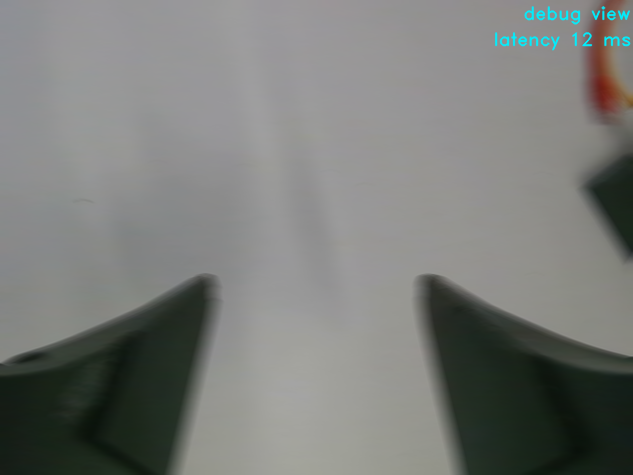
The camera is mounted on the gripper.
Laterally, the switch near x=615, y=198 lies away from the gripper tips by 243mm to the right.
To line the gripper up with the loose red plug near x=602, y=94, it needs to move 240mm to the right.
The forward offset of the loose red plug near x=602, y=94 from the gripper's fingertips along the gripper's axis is 217mm.
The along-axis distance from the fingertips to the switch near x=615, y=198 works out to 142mm.
